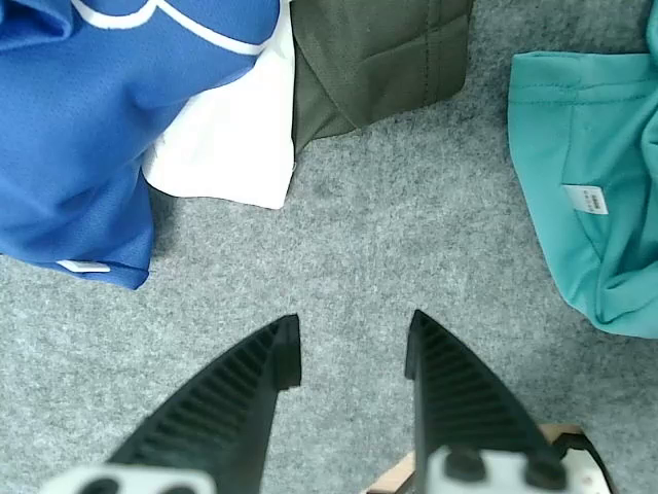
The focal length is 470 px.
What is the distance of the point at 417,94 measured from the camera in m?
0.18

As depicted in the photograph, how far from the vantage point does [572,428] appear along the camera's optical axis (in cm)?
25.1

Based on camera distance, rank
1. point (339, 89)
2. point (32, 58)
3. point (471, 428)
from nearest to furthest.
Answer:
1. point (471, 428)
2. point (32, 58)
3. point (339, 89)

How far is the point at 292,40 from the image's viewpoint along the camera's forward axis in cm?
16.8

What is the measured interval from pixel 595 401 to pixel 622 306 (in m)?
0.07

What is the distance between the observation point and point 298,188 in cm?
19.5

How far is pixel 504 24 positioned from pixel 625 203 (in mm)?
93

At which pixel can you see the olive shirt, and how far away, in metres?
(375, 50), 0.172 metres

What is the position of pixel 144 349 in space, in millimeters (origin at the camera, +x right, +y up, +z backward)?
(-84, -51, -225)

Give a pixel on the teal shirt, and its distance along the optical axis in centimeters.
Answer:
(596, 197), 19.5 centimeters

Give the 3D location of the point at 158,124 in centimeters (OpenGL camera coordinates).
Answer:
(-5.5, 4.1, -16.2)

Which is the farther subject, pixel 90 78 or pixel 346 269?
pixel 346 269

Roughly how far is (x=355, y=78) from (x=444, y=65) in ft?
0.11

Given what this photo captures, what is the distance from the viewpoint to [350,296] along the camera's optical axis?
21.8 centimetres

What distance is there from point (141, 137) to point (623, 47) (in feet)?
0.59

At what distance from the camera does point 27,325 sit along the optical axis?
0.713 feet

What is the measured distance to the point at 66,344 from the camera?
0.22m

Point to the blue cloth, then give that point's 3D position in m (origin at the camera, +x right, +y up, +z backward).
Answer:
(113,113), at (-0.062, 0.039, -0.143)

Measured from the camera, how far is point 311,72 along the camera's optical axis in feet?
0.57

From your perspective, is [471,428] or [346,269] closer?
[471,428]
